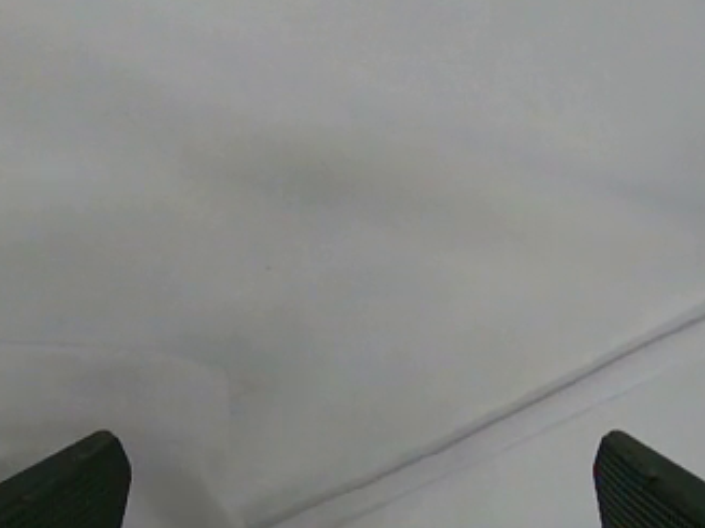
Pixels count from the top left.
camera depth of pixel 240,388 ... 18.9 cm.
pixel 264,210 vs pixel 22,386 nearer camera ... Pixel 22,386.
lens-to-pixel 589,332 distance ... 23.6 cm.
pixel 145,106 z distance from camera ... 18.7 cm.
distance from camera to pixel 63,268 ... 17.6 cm.
pixel 285,235 z-depth ... 19.8 cm.
pixel 240,388–pixel 22,386 distance ... 4.5 cm.
